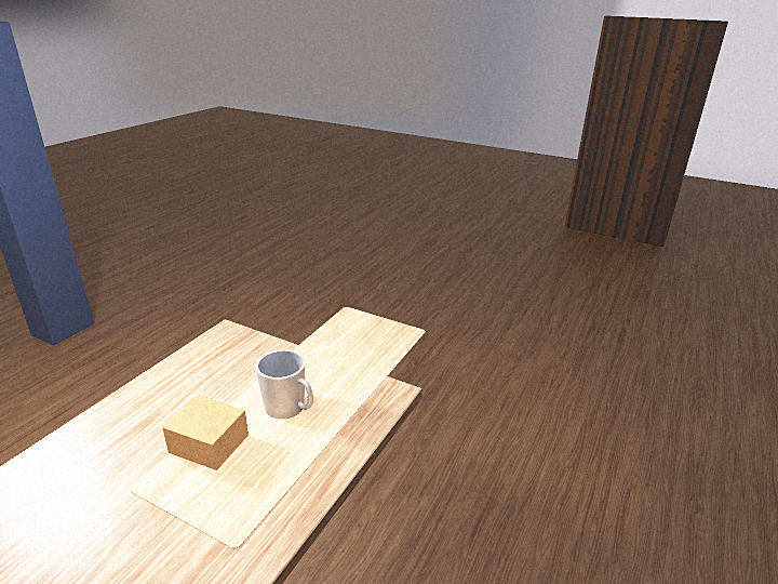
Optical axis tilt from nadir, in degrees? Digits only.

61

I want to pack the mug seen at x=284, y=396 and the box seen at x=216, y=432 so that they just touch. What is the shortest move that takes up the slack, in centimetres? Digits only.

5.1

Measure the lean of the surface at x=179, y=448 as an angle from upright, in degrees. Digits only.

0

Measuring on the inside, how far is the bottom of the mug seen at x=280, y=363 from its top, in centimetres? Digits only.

9.5

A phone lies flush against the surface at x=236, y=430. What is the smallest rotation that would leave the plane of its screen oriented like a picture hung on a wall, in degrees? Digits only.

0

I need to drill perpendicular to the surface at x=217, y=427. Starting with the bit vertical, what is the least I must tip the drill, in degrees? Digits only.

1

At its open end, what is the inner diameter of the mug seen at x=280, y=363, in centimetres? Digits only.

7.8

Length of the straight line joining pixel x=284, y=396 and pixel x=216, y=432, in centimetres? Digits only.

13.2

